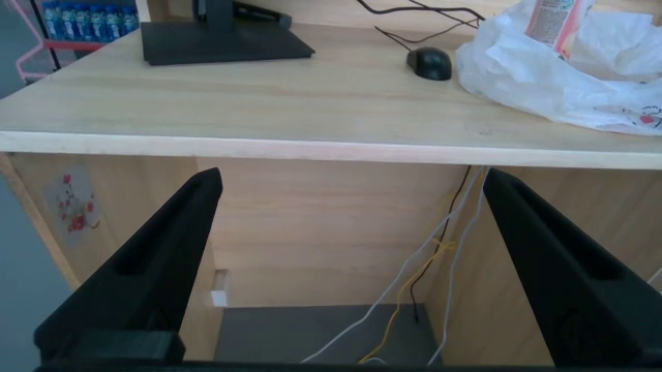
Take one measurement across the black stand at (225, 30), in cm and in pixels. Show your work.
Physical size ~ 22.4 cm
Endpoints: (142, 34), (290, 27)
Apparent size = sqrt((290 - 142)**2 + (34 - 27)**2) = 148 px
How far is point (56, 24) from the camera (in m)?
1.231
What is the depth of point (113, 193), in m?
0.510
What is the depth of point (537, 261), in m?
0.098
